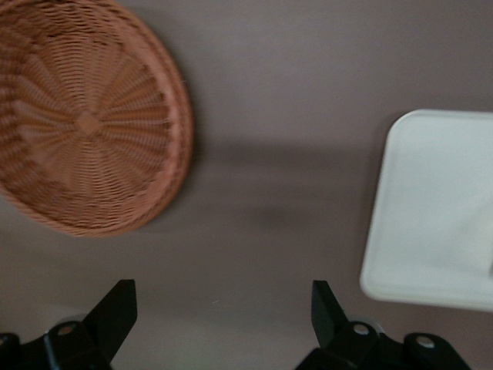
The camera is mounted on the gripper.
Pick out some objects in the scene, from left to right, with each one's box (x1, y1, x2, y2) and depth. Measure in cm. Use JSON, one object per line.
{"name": "brown wicker basket", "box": [0, 0, 193, 236], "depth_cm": 39.4}
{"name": "white plastic tray", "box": [361, 110, 493, 311], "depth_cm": 40.5}

